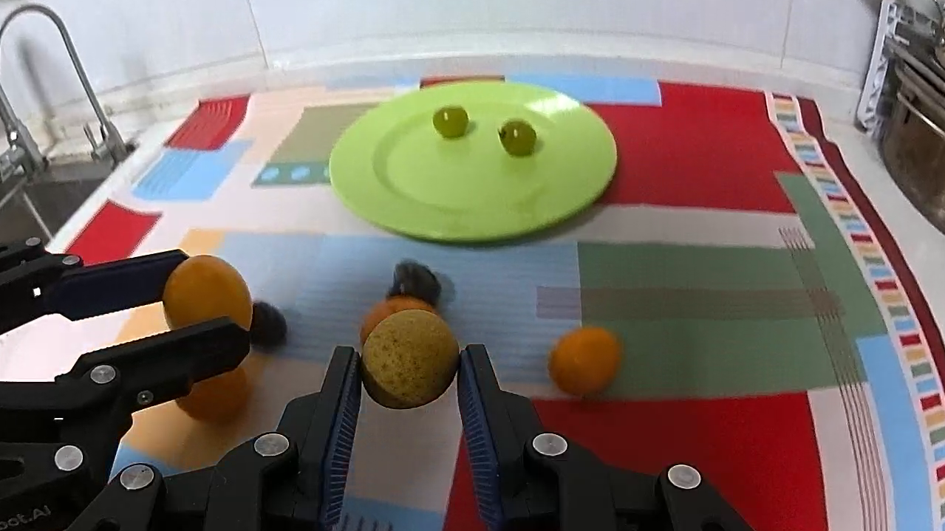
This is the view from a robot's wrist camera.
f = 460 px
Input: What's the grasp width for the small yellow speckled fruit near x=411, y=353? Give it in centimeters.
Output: 2.4 centimeters.
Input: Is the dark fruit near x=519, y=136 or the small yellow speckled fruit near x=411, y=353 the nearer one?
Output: The small yellow speckled fruit.
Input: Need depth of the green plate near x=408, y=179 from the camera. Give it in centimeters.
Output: 33.4 centimeters.
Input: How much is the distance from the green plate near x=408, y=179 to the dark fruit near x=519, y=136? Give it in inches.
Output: 3.5 inches.
